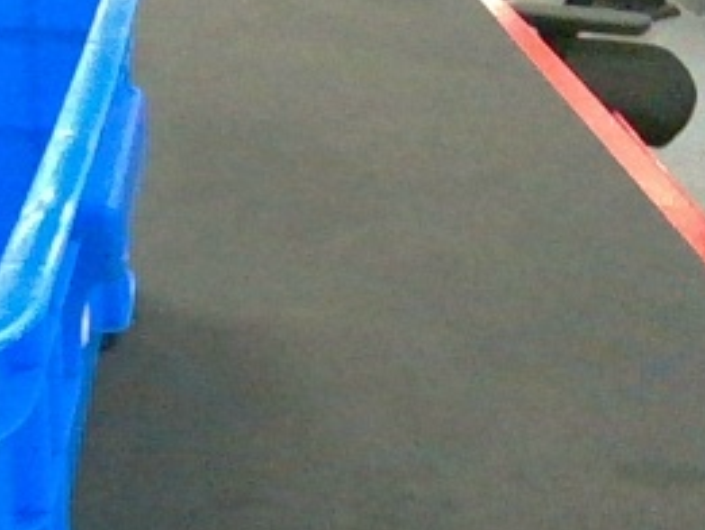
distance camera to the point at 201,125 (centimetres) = 82
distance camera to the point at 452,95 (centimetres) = 92
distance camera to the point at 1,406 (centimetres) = 24
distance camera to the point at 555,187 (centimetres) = 77
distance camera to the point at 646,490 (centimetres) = 47
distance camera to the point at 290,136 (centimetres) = 81
